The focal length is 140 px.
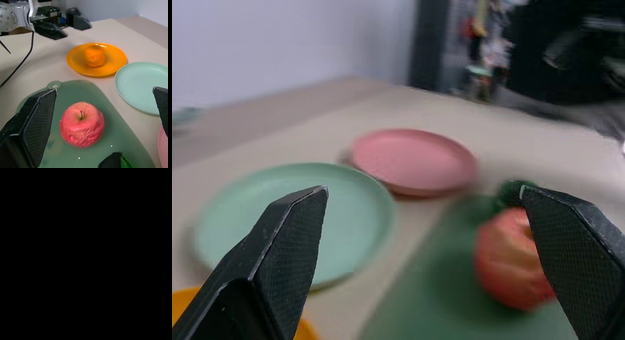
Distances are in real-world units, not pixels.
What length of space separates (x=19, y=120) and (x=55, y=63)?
0.415 meters

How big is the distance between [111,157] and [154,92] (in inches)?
5.67

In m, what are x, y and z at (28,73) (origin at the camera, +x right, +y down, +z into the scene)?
(-0.169, -0.032, 0.432)

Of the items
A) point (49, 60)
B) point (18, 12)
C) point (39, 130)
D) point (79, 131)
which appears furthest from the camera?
point (49, 60)

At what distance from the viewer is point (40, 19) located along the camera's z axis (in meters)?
0.312

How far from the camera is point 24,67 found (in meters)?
0.455

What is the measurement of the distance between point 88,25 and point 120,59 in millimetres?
166

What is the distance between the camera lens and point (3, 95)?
1.218ft

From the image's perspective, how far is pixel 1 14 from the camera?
1.026ft

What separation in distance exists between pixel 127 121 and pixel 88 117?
0.110 meters

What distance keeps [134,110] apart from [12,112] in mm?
285

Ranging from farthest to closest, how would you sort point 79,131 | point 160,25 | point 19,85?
point 160,25 → point 19,85 → point 79,131

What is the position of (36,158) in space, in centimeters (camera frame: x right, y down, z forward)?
(-2.2, 3.5, 6.6)

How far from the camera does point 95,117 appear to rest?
0.232 metres

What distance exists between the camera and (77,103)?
0.255 m

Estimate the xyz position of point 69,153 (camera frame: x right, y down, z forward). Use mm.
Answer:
(-25, 126, 251)

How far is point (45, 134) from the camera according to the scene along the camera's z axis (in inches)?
3.06

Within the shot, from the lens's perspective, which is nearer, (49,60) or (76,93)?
(76,93)

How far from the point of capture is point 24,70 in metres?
0.443

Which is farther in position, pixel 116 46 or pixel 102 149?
pixel 116 46

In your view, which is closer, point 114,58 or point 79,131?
point 79,131

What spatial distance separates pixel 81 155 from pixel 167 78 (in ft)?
1.023

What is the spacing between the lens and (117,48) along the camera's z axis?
0.493 metres
